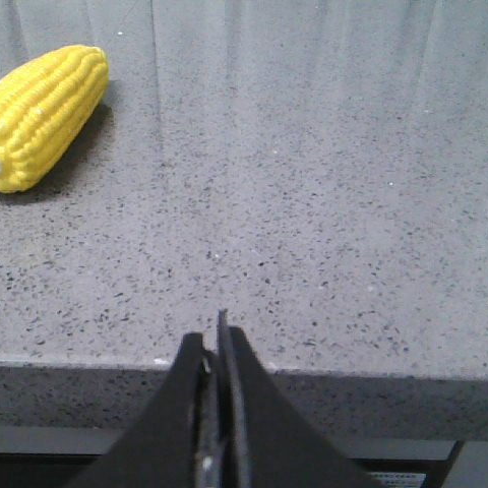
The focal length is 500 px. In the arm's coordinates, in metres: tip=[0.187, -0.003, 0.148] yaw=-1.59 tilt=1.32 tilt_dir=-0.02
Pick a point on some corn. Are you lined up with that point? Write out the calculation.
Corn: at (12, 131)
Where the gripper would land if it went straight down: (222, 475)
Gap right in the picture ≈ -0.096 m
Gap up in the picture ≈ 0.151 m
Picture right, in the arm's axes = (cos(yaw), sin(yaw)) = (cos(-1.59), sin(-1.59)) = (-0.019, -1.000)
Picture up, in the arm's axes = (-sin(yaw), cos(yaw)) = (1.000, -0.019)
Move = gap right × picture right + gap up × picture up = -0.096 × (-0.019, -1.000) + 0.151 × (1.000, -0.019) = (0.153, 0.093) m
Goal = tip + move = (0.187, -0.003) + (0.153, 0.093) = (0.340, 0.090) m
Length of the move = √(0.153² + 0.093²) = 0.179 m
Lined up (within 0.02 m)? 0.179 ≥ 0.02, so no
